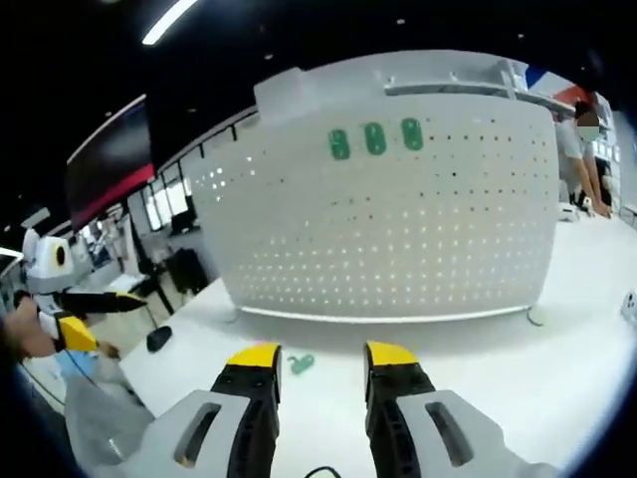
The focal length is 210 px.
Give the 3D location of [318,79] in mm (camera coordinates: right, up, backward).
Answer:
(-45, 2286, -2216)

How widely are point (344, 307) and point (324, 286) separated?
5.7cm

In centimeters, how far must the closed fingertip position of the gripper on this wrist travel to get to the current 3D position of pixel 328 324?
29.2

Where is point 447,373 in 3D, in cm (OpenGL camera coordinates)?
(18.2, -18.6, -22.6)

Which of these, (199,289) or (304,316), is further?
(199,289)

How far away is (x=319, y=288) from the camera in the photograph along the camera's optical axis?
15.19 inches

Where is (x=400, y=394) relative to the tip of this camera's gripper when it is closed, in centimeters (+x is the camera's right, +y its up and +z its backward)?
(1.7, 0.1, 6.9)

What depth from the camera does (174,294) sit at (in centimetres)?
243.9

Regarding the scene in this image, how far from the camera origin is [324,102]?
7.721 feet

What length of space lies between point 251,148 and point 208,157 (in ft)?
0.367

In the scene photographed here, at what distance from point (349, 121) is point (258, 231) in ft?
0.808

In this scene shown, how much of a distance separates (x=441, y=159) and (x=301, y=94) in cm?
284.6

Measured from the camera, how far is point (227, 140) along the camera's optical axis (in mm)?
3534

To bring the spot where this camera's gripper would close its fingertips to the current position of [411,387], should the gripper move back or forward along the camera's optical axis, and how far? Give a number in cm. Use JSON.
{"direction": "back", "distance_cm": 6.6}

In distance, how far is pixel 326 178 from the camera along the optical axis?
0.298m

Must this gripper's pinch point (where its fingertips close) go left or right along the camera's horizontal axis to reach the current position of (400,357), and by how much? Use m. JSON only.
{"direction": "right", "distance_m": 0.026}

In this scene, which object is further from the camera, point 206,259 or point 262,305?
point 206,259

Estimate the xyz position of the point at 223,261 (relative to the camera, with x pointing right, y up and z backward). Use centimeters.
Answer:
(-22.8, -3.4, -44.8)

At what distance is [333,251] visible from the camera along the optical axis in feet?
1.130

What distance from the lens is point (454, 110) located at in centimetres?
19.7

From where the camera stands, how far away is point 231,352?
1.188 feet

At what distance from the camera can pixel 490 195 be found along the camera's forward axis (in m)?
0.226

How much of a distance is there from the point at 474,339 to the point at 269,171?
17.49 inches

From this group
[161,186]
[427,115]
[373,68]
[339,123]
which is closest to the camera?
[427,115]

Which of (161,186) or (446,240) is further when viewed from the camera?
(161,186)

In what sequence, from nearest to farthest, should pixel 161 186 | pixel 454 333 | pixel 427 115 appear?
1. pixel 427 115
2. pixel 454 333
3. pixel 161 186

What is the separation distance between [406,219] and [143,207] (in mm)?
6255
